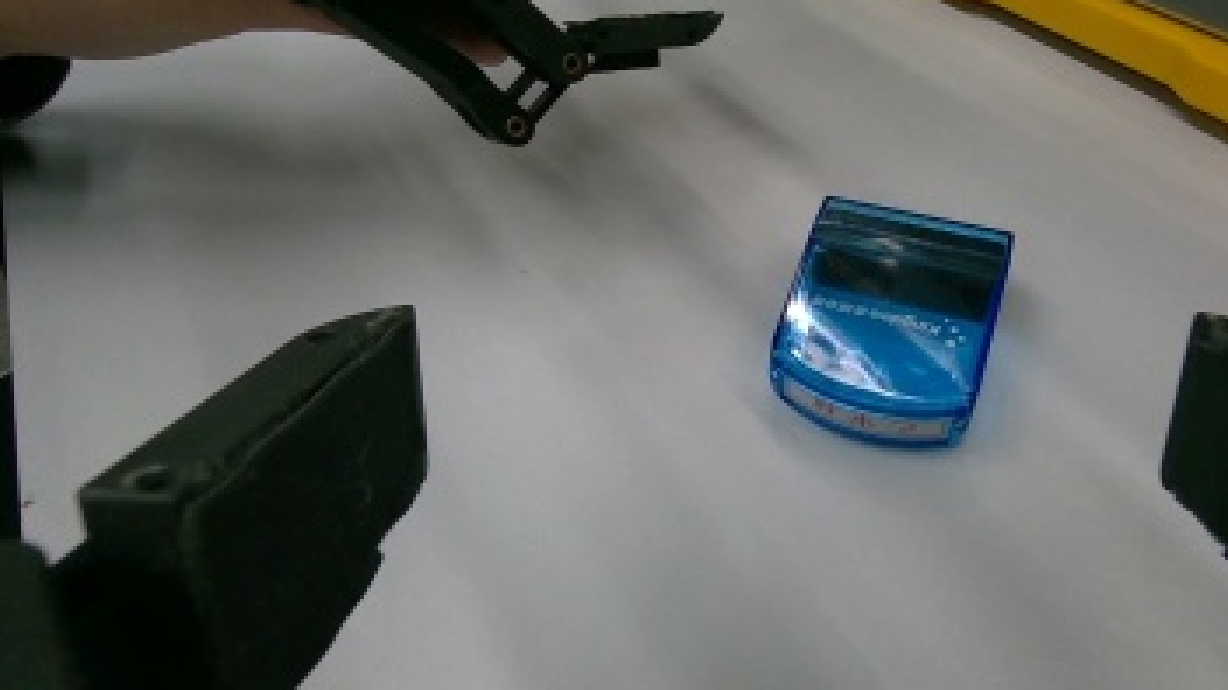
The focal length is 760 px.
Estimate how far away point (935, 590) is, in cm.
15.3
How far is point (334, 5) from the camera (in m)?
0.172
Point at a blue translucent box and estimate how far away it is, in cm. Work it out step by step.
Location: (883, 330)
Edge pixels: (789, 301), (987, 347)
Apparent size = √((987 - 789)² + (347 - 301)²) = 203 px
Actual size ≈ 4.6 cm
Depth = focal length · actual size / apparent size = 760 · 4.6 / 203 = 17.2 cm
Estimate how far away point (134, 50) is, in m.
0.209
